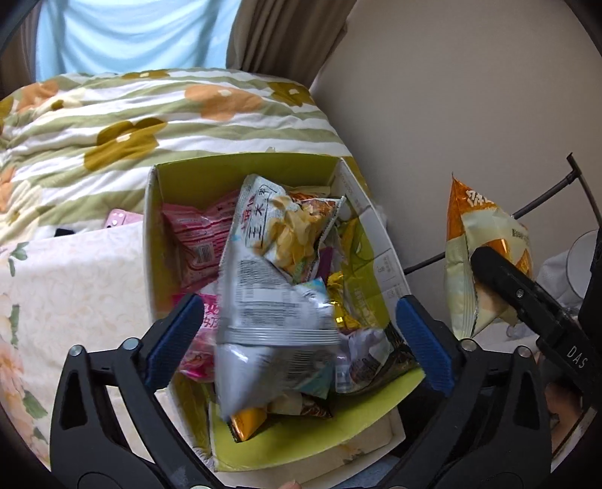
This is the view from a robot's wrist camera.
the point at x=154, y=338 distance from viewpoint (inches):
3
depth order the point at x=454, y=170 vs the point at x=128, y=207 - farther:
point at x=454, y=170
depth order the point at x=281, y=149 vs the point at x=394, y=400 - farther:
point at x=281, y=149
